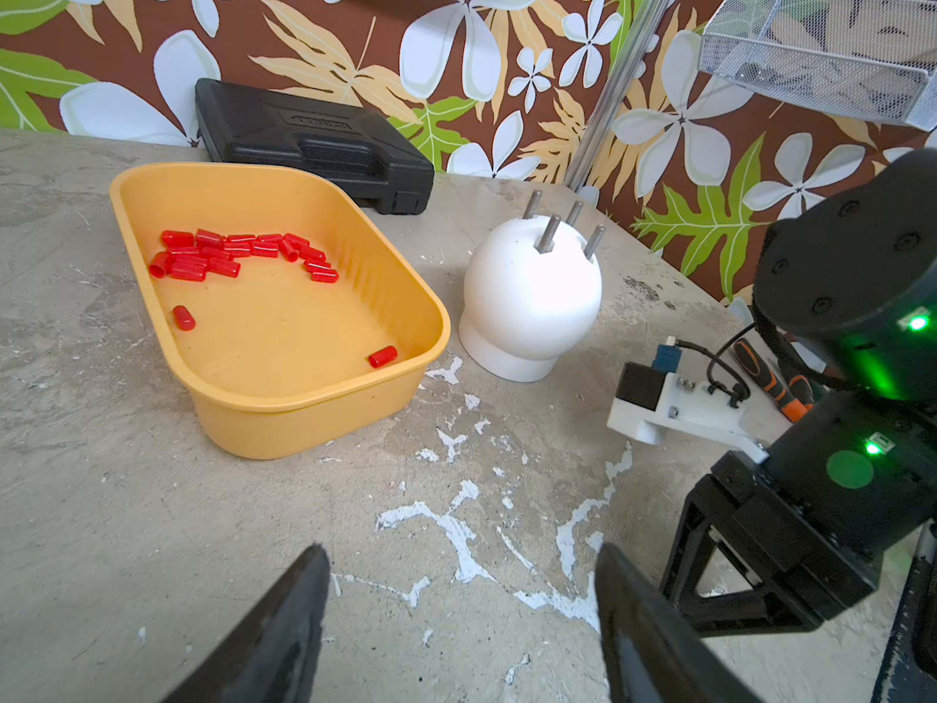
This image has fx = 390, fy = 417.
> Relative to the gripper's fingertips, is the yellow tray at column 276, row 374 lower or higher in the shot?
higher
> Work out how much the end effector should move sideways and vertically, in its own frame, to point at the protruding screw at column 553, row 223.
right 6.4 centimeters and up 3.3 centimeters
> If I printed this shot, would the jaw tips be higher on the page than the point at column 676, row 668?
yes
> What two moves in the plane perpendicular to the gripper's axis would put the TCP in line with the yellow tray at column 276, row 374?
left 13.1 centimeters and down 5.3 centimeters
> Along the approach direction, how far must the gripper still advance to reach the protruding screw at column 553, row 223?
22.9 centimeters
